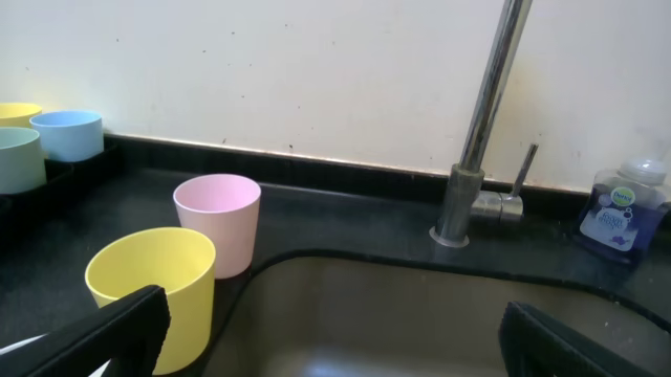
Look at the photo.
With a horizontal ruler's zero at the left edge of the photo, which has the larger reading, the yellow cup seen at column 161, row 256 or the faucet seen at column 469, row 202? the faucet
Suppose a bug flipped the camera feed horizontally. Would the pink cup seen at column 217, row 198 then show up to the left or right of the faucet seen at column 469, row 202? right
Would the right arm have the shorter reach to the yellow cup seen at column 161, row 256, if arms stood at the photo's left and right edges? no
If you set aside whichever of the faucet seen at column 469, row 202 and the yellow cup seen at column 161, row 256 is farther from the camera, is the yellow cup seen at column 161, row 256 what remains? yes
